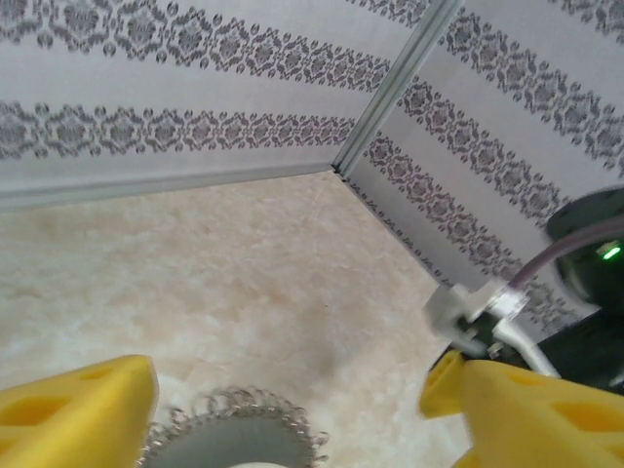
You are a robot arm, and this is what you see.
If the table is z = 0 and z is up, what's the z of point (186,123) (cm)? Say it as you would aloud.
Eight centimetres.
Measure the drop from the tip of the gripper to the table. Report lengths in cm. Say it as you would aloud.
Thirty centimetres.
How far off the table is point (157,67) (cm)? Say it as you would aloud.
Sixteen centimetres.
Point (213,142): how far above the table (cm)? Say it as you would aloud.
Five centimetres.
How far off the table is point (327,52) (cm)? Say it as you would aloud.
Twenty-two centimetres.
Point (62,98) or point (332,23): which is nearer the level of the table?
Point (62,98).
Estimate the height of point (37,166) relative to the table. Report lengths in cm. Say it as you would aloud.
Two centimetres.
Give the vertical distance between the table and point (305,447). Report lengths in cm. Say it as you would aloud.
Zero centimetres.
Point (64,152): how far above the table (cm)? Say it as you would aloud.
Four centimetres.
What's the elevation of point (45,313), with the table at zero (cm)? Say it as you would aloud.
Zero centimetres.
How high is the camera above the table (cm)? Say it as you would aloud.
Thirty-eight centimetres.
